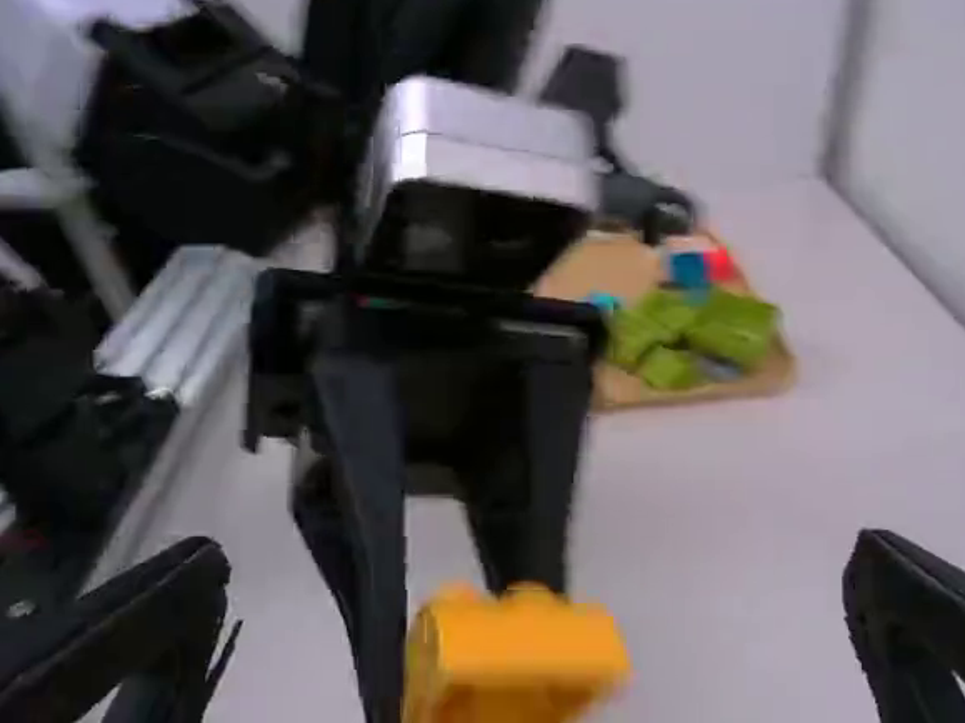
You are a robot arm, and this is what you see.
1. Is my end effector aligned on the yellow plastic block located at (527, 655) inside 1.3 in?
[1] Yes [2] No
1
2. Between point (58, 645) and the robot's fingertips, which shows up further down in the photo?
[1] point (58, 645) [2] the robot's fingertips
1
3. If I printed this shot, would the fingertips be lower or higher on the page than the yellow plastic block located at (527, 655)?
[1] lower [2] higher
2
